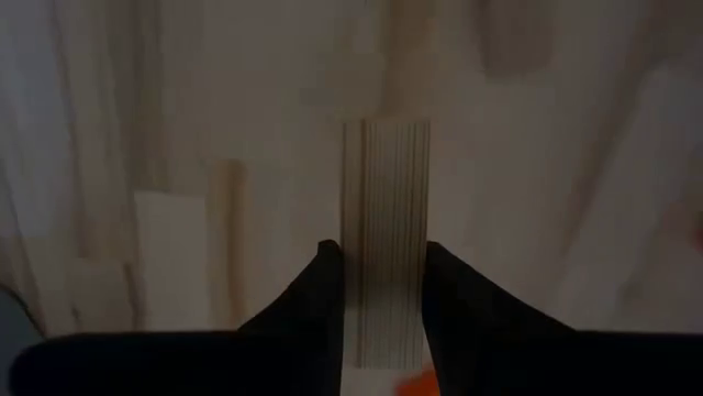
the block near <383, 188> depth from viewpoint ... 3.7 inches
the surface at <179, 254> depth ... 8.8 inches
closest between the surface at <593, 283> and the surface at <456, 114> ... the surface at <456, 114>
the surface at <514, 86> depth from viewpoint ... 7.3 inches
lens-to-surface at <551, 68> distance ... 7.2 inches
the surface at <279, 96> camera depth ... 7.3 inches
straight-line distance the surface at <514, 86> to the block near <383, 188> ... 5.2 inches
